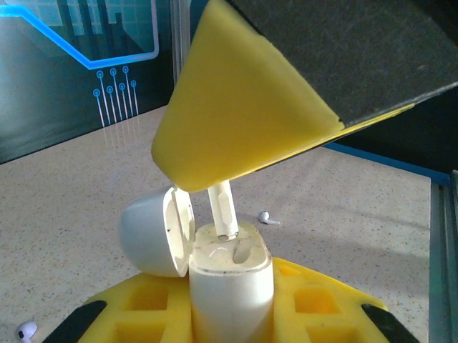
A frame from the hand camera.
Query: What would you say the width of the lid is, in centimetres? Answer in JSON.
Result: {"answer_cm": 1.9}
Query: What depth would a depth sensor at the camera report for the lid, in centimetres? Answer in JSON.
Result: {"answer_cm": 5.9}
